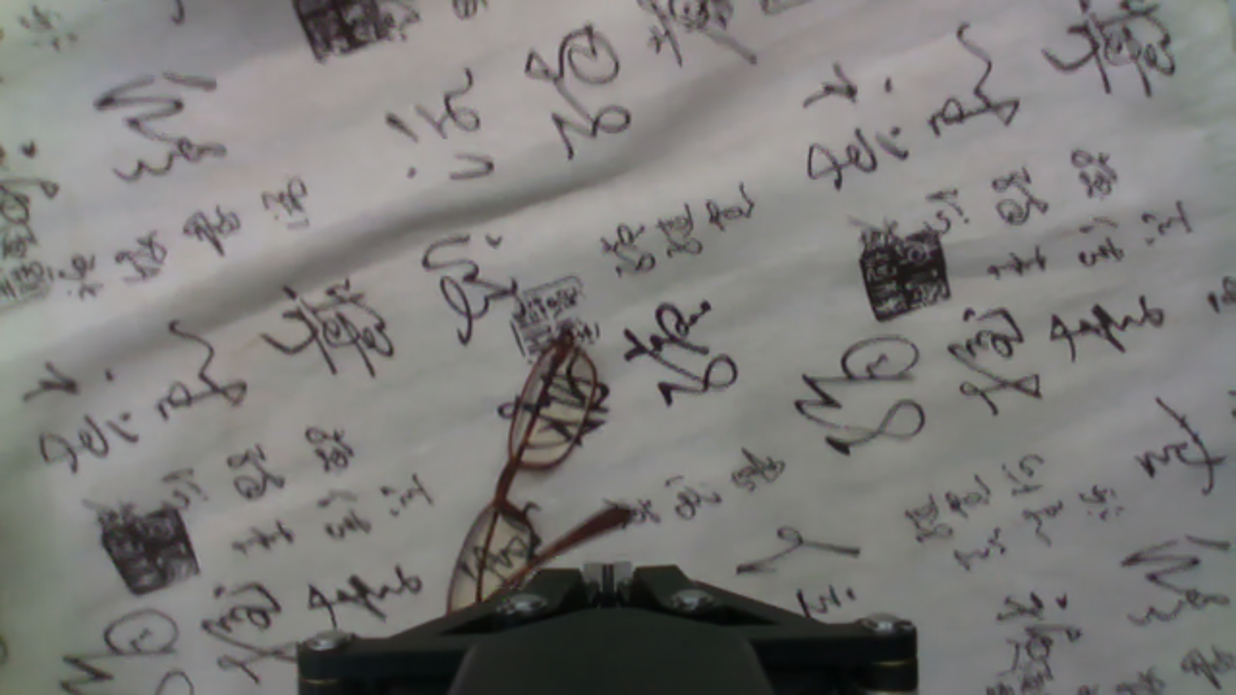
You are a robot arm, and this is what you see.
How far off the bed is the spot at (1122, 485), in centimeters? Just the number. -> 0.0
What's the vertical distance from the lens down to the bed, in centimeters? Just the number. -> 33.4
